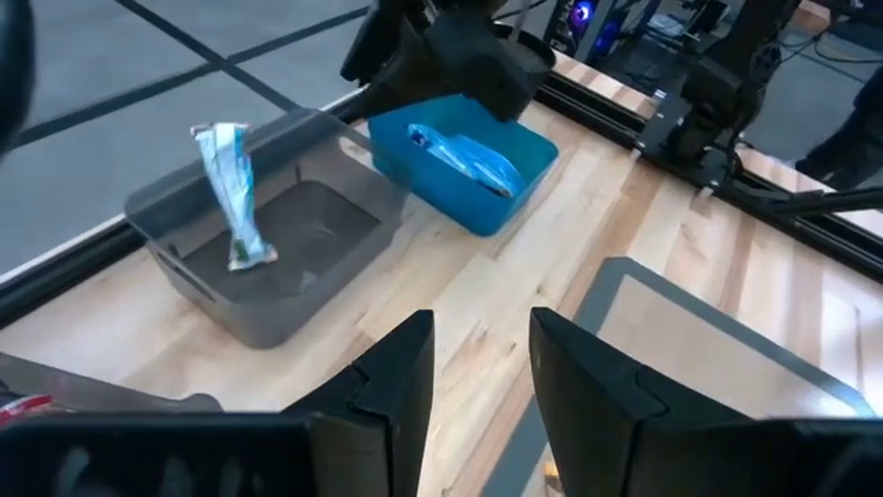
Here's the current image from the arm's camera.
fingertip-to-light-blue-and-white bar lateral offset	Left: 18.1 centimetres.
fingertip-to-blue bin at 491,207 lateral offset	Right: 3.6 centimetres.
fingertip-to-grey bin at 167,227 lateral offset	Left: 23.0 centimetres.
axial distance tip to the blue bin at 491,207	33.8 centimetres.
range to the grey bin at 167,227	35.0 centimetres.
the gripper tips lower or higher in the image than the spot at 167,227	Lower.
